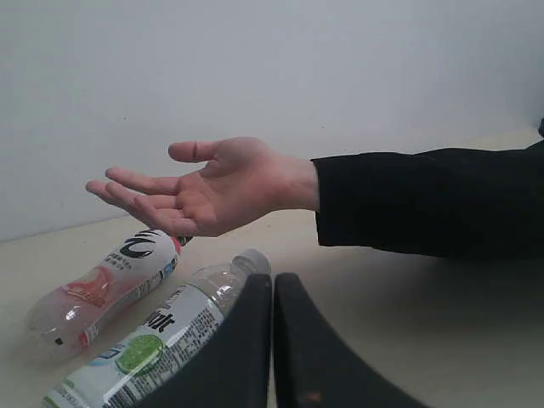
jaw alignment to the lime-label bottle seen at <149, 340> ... left: 3.8 inches, then down: 6.4 inches
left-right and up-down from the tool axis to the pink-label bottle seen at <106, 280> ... left: 6.8 inches, then down: 7.0 inches
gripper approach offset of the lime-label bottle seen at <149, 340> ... 7.0 inches
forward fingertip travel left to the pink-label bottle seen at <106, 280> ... 11.4 inches
